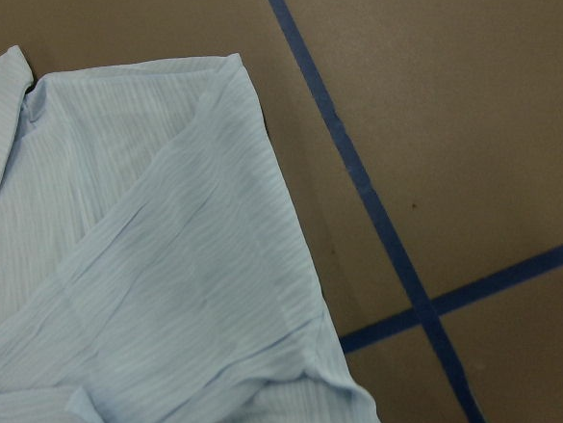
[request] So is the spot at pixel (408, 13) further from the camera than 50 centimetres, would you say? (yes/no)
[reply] No.
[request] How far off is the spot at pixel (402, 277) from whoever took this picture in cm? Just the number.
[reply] 25.3
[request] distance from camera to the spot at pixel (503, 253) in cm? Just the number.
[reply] 24.1
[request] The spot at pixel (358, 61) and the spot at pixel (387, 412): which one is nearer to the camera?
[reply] spot at pixel (387, 412)
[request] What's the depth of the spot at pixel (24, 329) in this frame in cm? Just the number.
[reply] 31.5
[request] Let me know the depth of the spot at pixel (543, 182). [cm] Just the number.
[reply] 24.3
